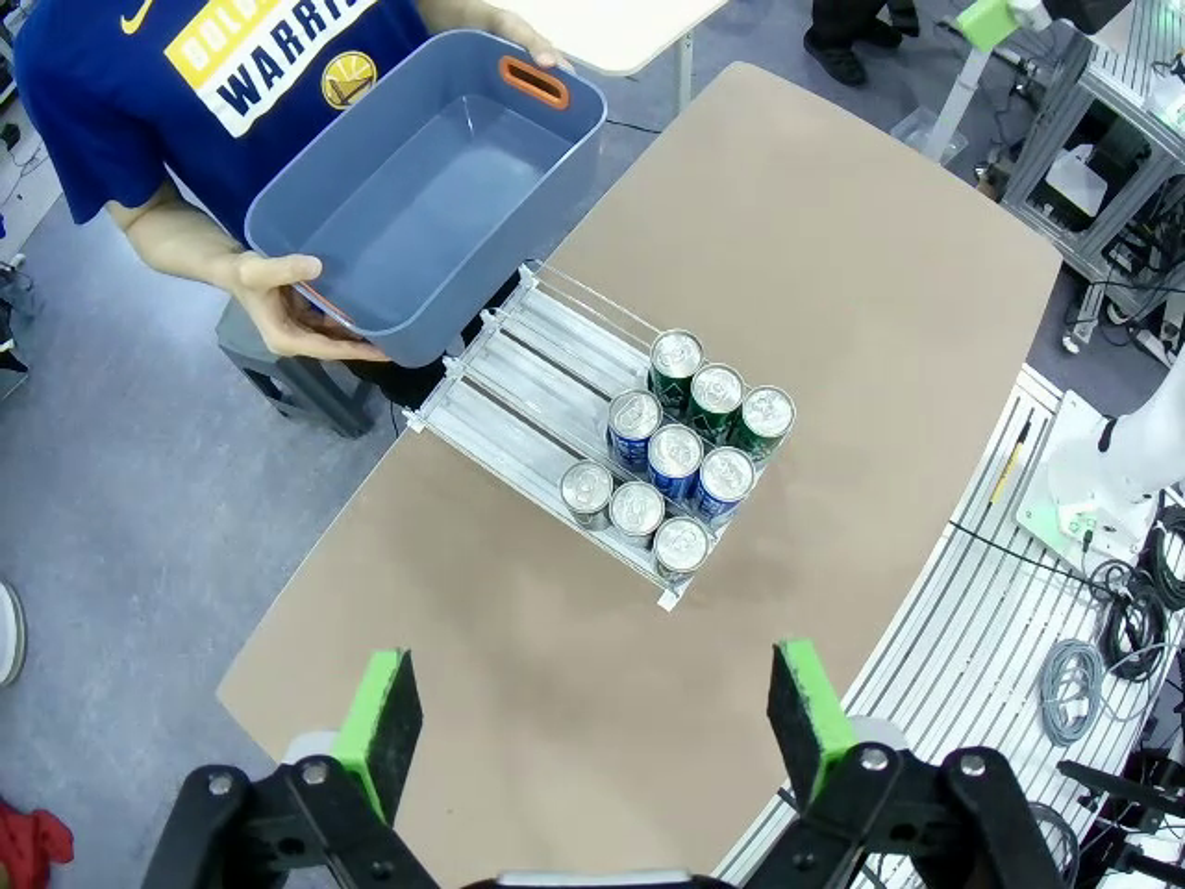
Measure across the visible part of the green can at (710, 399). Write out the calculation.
Real span ~ 4.9 cm
Endpoints: (691, 391), (738, 412)
Apparent span = sqrt((738 - 691)**2 + (412 - 391)**2) = 51 px
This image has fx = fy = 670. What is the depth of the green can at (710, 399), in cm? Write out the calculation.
Depth = focal length * real span / apparent span = 670 * 4.9 / 51 = 64.4 cm
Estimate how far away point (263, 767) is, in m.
1.501
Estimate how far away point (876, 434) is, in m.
0.747
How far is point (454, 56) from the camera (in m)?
0.530
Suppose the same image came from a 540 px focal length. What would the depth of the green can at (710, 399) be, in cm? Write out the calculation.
Depth = focal length * real span / apparent span = 540 * 4.9 / 51 = 51.9 cm
